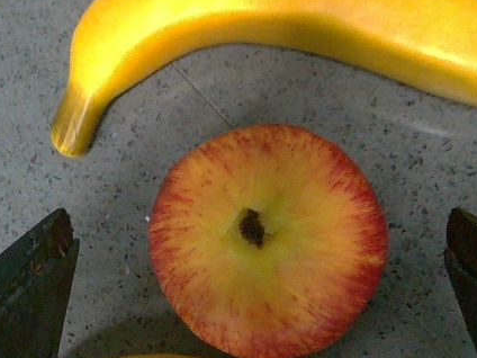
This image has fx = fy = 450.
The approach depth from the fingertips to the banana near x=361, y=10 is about 7.6cm.
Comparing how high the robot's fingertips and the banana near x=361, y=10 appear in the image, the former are lower.
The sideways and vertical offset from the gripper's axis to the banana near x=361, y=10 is 4.4cm right and 2.5cm up.
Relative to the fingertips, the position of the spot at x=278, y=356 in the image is lower.
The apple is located 1.2cm from the end effector's fingertips.
